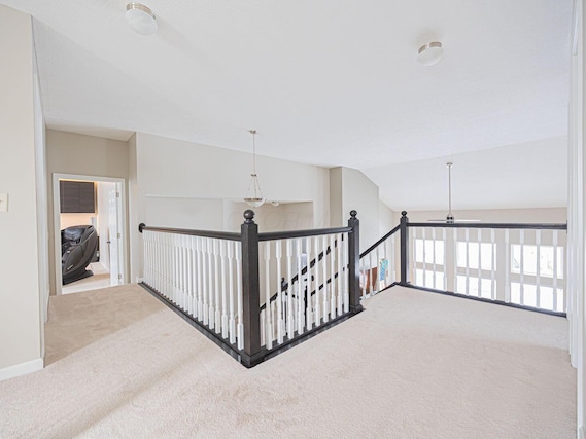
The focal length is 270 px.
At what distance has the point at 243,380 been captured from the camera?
1.69 meters

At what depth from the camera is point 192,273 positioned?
2775 mm

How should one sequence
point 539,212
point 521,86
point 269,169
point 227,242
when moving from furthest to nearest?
point 539,212
point 269,169
point 521,86
point 227,242

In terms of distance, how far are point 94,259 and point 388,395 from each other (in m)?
8.04

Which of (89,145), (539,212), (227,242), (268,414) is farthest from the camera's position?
(539,212)

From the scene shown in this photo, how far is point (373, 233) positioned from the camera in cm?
791

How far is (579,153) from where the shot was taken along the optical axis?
1.29m

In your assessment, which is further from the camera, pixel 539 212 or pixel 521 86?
pixel 539 212

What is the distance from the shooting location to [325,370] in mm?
1793

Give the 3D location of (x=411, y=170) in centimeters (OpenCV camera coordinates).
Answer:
(299, -125, 677)

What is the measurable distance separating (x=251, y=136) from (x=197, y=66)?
2.06 metres

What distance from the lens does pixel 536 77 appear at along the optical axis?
2.61 metres

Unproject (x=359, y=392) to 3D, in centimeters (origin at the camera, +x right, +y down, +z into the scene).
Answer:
(39, 101, 157)

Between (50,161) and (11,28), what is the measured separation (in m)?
2.86

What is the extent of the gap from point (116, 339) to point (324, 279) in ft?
6.26

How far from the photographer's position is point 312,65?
2.37 metres

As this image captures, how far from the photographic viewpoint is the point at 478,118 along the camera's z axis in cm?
367

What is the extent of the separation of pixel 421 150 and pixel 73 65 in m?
5.34

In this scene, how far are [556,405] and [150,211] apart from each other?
5676 millimetres

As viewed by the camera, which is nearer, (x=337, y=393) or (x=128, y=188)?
(x=337, y=393)

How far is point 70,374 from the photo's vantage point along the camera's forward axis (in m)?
1.79

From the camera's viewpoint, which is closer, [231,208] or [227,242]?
[227,242]

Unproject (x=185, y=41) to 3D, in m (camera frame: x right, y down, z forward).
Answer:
(-0.82, -1.37, 2.04)
